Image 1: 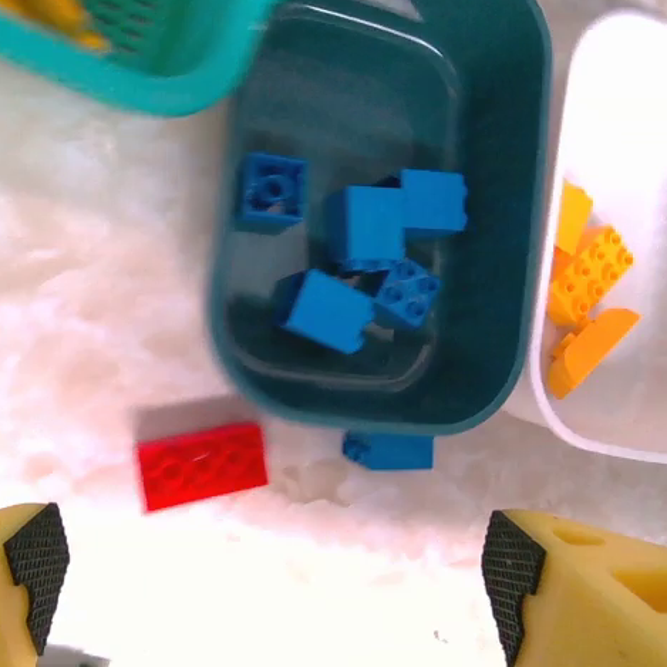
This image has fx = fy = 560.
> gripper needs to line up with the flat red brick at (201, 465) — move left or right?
left
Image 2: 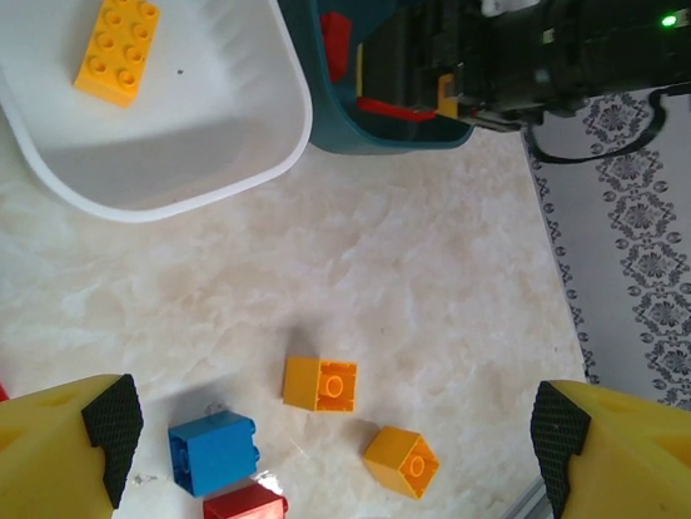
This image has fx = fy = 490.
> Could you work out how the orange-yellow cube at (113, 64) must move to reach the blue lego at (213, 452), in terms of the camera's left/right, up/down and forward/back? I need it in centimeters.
6.0 centimetres to the right / 21.7 centimetres down / 1.0 centimetres back
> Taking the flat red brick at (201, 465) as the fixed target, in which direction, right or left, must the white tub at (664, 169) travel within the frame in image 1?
left
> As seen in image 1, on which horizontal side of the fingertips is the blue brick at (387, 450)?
right
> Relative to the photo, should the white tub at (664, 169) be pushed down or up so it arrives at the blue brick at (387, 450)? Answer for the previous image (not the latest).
down
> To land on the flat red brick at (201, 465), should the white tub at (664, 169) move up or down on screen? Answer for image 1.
down
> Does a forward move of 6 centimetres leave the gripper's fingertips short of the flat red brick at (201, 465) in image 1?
yep
